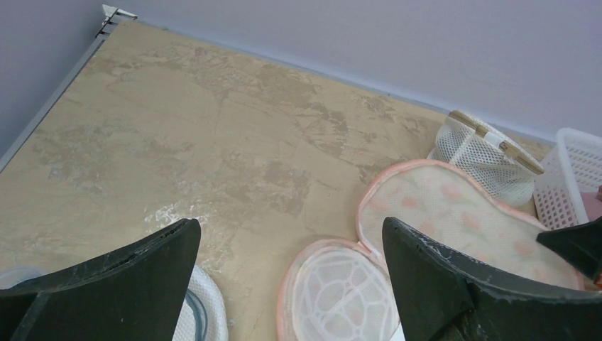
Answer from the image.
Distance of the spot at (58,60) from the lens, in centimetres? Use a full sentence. The spot at (58,60) sits 48.3 centimetres from the camera.
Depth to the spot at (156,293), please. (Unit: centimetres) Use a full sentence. The spot at (156,293) is at a depth of 10.4 centimetres.
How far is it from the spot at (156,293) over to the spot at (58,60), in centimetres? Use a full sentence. The spot at (156,293) and the spot at (58,60) sit about 55.8 centimetres from each other.
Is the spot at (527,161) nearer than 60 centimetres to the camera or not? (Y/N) Y
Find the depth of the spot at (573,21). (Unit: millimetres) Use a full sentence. Along the camera's viewing axis, the spot at (573,21) is 470 millimetres out.
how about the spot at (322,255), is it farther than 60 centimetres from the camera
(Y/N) N
